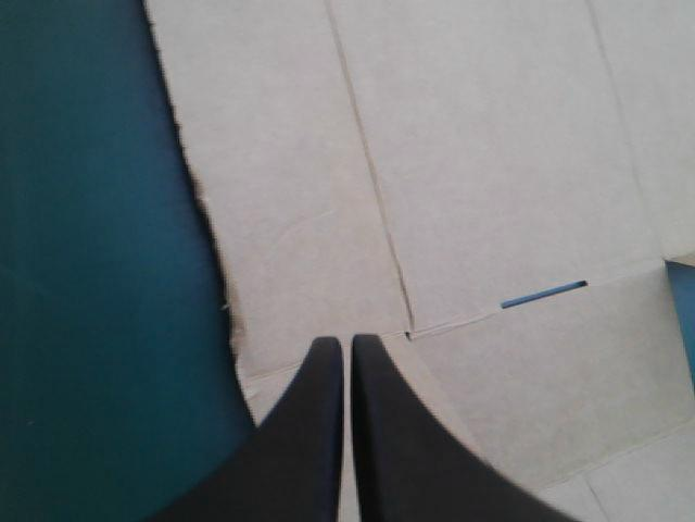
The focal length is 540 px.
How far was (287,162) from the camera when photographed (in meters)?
0.290

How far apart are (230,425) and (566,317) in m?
0.203

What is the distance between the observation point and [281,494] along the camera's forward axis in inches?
2.49

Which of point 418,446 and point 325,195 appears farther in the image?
point 325,195

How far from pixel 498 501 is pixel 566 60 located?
1.113 ft

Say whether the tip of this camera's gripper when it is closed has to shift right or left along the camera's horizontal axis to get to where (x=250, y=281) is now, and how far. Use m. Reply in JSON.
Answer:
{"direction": "left", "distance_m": 0.050}

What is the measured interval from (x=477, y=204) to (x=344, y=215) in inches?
3.20

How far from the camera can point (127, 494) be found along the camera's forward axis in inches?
10.01

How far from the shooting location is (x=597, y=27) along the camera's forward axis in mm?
352

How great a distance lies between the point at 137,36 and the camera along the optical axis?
277 millimetres

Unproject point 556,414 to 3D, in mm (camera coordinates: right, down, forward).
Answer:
(124, 105, 316)

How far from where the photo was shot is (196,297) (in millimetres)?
271

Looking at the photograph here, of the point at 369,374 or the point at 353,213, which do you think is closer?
the point at 369,374

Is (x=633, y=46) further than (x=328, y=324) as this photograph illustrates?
Yes

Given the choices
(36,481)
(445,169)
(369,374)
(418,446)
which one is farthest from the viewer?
(445,169)

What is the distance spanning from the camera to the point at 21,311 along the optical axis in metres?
0.251

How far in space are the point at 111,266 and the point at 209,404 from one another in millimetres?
82

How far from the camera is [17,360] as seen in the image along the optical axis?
0.815 ft

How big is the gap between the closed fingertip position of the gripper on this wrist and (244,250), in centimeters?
16.9

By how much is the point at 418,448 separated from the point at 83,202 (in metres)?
0.237

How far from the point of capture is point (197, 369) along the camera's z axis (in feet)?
0.878

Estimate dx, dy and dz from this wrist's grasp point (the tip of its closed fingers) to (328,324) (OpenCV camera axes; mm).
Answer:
(-10, 17, 167)

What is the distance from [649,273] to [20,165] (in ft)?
1.185

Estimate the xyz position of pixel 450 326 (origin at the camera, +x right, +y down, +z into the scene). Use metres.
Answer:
(0.061, 0.053, 0.305)

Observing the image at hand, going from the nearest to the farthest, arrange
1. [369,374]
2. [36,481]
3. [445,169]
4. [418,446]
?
[418,446], [369,374], [36,481], [445,169]

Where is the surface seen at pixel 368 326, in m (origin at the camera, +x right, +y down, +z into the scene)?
(0.014, 0.051, 0.293)

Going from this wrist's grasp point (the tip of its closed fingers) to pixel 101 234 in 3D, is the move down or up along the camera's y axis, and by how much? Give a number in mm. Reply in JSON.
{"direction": "up", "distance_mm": 31}
